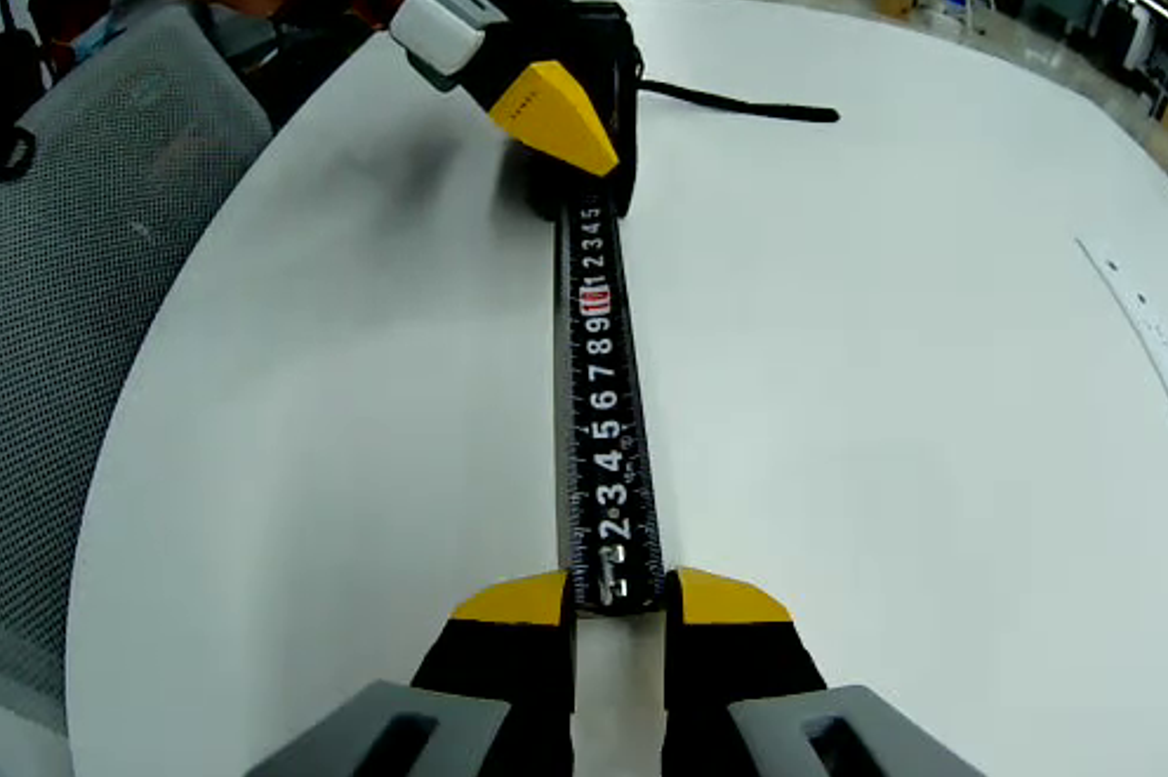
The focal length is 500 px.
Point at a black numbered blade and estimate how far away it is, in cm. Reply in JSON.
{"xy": [613, 556], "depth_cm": 11.1}
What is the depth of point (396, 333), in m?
0.182
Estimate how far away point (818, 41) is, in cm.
41.5
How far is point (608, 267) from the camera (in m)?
0.174
